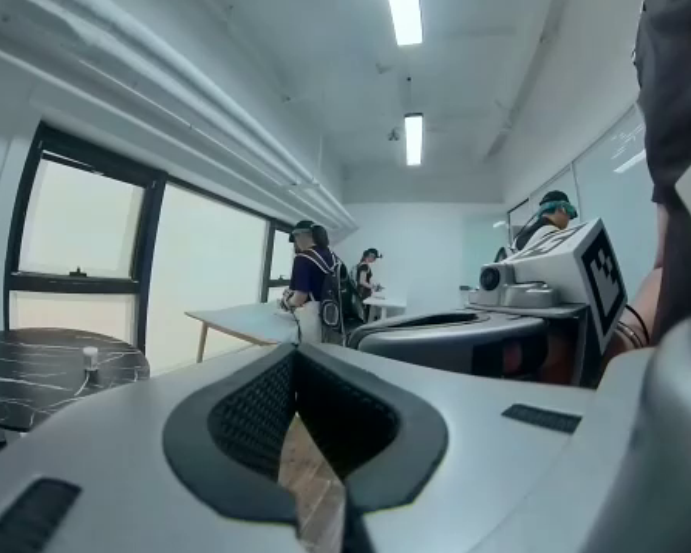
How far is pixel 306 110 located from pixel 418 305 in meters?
3.58

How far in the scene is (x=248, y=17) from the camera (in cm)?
112.7

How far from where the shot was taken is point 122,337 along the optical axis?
1.23 meters

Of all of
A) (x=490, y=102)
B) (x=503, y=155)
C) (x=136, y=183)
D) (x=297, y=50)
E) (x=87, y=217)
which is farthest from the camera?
(x=503, y=155)

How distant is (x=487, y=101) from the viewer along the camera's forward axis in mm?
2418

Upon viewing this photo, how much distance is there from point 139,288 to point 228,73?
6.136 feet

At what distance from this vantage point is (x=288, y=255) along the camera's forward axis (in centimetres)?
353.7

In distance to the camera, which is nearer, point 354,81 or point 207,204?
point 207,204

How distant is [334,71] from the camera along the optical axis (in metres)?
1.93

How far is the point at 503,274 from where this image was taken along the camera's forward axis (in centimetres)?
16.0

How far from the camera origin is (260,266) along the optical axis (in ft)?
9.45

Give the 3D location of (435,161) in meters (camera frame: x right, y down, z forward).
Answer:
(1.777, -2.092, 4.090)

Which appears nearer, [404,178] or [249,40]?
[249,40]

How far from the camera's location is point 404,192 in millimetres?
4229

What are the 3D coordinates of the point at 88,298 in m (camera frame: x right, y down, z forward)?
(-1.583, 0.234, 0.955)

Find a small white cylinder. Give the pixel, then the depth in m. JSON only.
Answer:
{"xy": [90, 360], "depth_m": 0.522}

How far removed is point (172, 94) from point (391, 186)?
4.03m

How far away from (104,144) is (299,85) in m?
2.18
